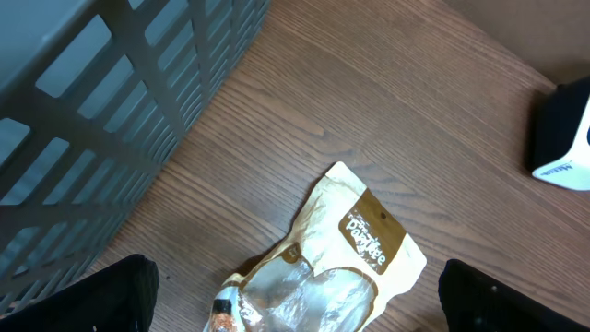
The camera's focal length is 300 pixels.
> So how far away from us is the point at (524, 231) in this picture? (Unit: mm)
374 millimetres
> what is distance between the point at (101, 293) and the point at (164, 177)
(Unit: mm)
248 millimetres
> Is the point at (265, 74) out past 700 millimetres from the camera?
No
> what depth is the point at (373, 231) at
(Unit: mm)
311 millimetres
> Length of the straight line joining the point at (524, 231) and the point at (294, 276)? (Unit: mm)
305 millimetres
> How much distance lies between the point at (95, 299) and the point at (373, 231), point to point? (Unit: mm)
275 millimetres
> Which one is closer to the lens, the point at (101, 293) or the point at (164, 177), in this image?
The point at (101, 293)
